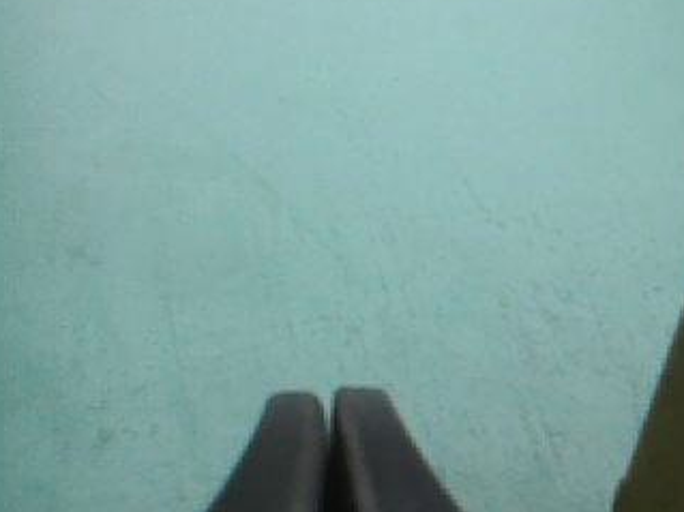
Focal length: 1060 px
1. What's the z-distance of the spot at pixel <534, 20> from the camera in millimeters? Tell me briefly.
Roughly 617 millimetres from the viewpoint.
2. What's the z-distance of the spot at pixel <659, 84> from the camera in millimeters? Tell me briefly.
Roughly 604 millimetres from the viewpoint.
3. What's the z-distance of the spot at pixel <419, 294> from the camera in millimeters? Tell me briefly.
Roughly 467 millimetres from the viewpoint.
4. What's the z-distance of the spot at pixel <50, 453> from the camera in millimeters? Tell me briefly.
Roughly 383 millimetres from the viewpoint.
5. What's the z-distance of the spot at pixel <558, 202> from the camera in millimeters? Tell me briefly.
Roughly 525 millimetres from the viewpoint.
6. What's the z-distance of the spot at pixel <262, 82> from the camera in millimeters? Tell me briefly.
Roughly 529 millimetres from the viewpoint.
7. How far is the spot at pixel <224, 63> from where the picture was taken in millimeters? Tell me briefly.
531 millimetres, roughly.
